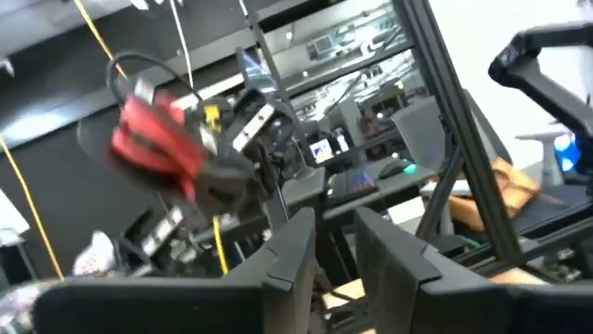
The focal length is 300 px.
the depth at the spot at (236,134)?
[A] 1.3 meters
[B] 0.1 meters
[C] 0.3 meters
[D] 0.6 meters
[C]
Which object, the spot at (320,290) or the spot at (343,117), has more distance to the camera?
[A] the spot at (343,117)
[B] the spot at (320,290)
[A]
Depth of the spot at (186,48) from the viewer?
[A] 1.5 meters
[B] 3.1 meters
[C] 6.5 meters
[B]
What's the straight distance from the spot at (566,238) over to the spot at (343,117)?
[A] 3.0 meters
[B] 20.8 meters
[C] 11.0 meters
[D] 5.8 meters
[A]
